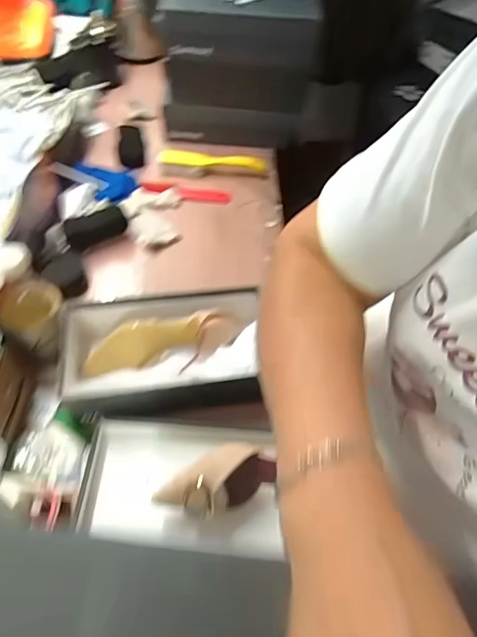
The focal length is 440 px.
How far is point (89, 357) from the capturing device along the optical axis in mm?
662

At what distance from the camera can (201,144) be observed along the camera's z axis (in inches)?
40.55

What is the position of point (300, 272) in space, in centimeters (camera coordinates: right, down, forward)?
(4.2, -3.1, 30.3)

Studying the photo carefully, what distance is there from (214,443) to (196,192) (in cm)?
54.4

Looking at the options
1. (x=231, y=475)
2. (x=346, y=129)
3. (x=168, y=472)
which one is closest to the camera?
(x=231, y=475)

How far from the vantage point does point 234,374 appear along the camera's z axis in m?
0.594

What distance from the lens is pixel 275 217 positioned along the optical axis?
0.909 metres

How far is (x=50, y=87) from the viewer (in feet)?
3.010

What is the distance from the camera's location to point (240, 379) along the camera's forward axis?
59.4cm

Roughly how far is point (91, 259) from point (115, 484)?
0.421 meters

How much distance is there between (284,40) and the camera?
852 mm

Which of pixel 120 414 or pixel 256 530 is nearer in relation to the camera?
pixel 256 530

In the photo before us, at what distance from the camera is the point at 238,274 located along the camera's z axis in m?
0.845

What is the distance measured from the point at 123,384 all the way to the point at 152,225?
0.391 meters

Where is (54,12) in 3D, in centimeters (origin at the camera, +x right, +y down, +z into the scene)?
(-45.7, -76.0, 109.5)

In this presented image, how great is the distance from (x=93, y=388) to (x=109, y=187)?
0.495m

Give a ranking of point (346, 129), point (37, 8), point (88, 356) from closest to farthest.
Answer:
point (88, 356)
point (37, 8)
point (346, 129)

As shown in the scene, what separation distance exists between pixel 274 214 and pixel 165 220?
222 millimetres

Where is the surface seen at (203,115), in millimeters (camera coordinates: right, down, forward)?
(-79, -454, 989)

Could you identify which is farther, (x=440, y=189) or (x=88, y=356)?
(x=88, y=356)

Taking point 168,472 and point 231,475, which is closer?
point 231,475

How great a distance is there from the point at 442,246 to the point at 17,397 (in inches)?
23.38

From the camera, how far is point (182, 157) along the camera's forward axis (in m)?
0.945
